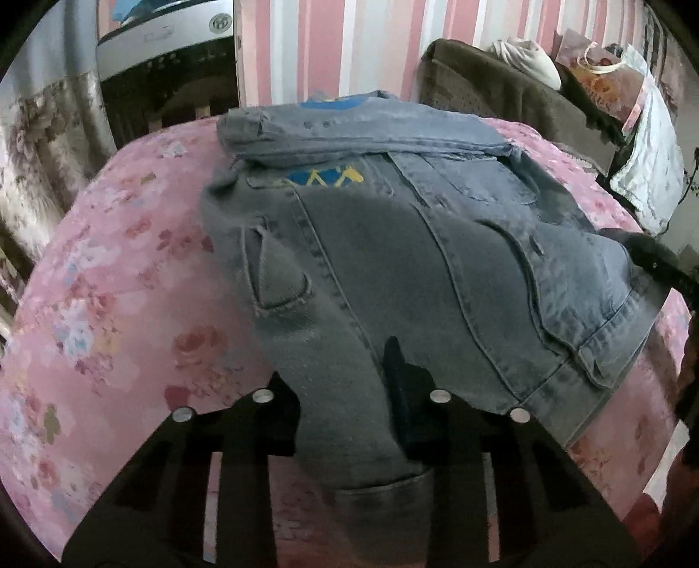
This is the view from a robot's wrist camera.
From this vantage point, how far off is point 389,138?
A. 0.573 meters
B. 0.275 meters
-> B.
i need the depth for point 349,147
A. 1.127 meters
B. 0.543 meters
C. 0.126 meters
D. 0.261 meters
-> D.
I want to know how far point 382,444 is from the camera.
A. 0.077 meters
B. 0.320 meters
C. 0.157 meters
-> A.
dist point 202,109 to point 349,147?
A. 0.273 meters
B. 0.139 meters
C. 0.071 meters
D. 0.532 meters
-> D.
What's the distance to point 531,213 from the camera position?
A. 0.245 meters
B. 1.375 meters
C. 0.774 meters
D. 0.436 meters
-> A.
